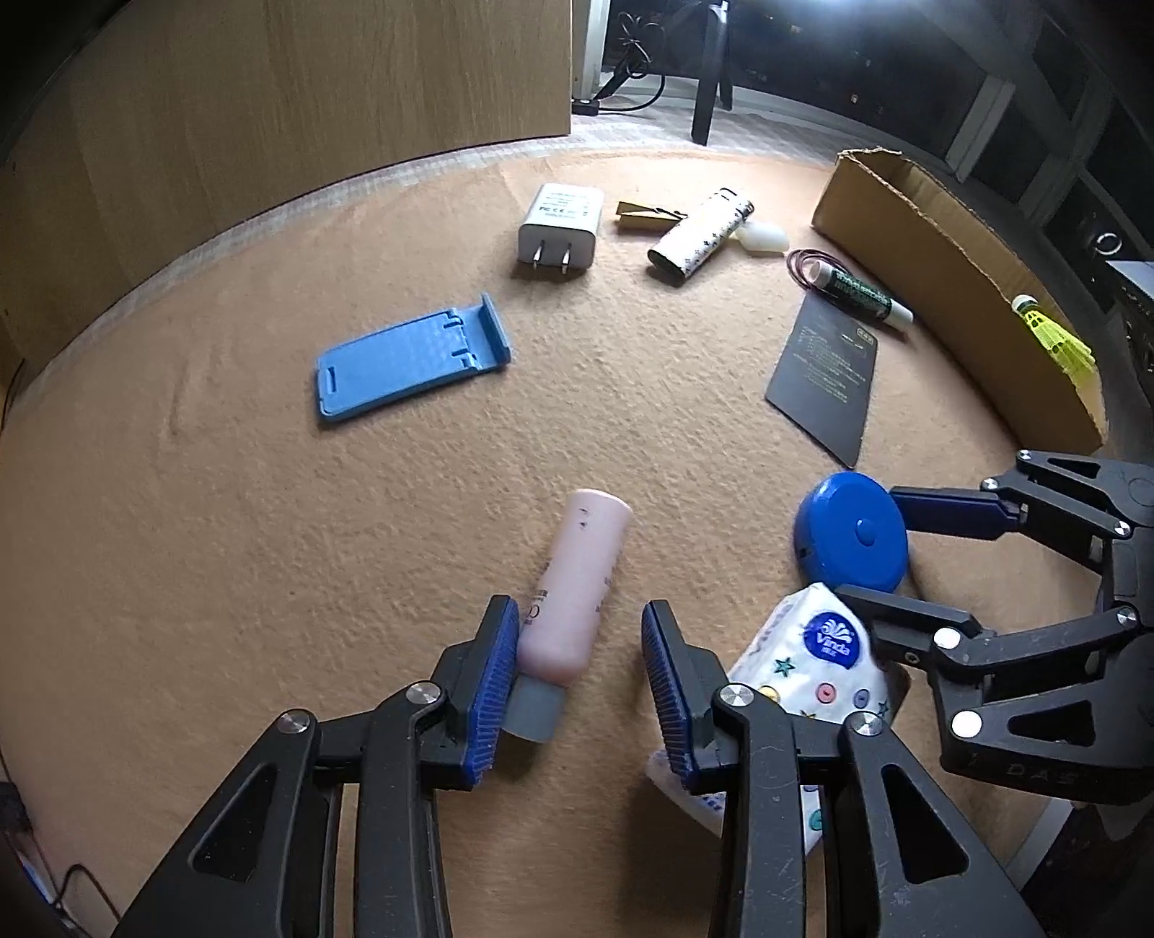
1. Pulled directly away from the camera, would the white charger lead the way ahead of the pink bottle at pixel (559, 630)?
yes
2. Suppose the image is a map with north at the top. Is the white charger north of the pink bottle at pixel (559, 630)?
yes
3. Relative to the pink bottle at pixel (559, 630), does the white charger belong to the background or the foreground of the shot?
the background
